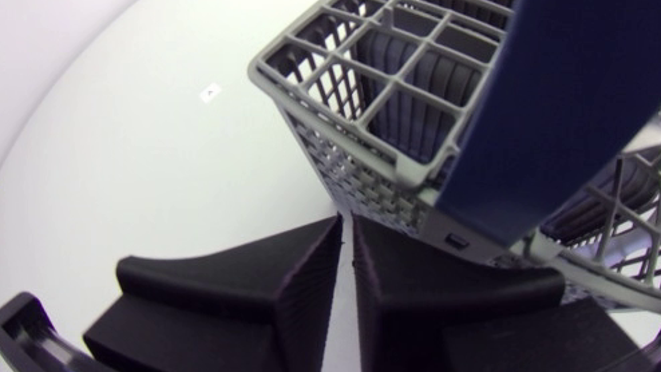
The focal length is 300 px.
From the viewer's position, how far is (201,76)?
0.847 feet

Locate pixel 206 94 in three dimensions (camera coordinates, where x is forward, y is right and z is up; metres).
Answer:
(0.247, -0.113, 0.078)

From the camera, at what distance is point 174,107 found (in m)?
0.250

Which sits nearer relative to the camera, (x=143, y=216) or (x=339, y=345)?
(x=339, y=345)

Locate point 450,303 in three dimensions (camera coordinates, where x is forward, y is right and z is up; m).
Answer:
(0.040, 0.017, -0.018)

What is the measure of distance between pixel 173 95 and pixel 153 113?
2.7 centimetres

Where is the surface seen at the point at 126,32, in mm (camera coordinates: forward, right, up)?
(342, -320, 216)

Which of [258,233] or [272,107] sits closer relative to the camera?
[258,233]

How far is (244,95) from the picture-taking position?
238mm

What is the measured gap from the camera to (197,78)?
25.9cm

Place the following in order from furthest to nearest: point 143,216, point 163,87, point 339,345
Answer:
point 163,87 → point 143,216 → point 339,345

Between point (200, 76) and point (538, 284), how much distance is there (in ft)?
0.972

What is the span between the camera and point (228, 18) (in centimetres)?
29.0

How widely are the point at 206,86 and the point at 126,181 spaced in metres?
0.116

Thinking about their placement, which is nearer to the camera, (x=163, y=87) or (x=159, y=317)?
(x=159, y=317)

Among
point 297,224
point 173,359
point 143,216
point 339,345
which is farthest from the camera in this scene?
point 143,216

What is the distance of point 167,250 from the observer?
19.8 cm

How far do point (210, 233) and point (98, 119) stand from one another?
0.756ft

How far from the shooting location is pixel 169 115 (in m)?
0.248

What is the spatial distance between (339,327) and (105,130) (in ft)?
0.999

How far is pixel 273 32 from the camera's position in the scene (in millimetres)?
263

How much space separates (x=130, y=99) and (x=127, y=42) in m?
0.142

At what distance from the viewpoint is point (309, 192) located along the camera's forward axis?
19.6 cm
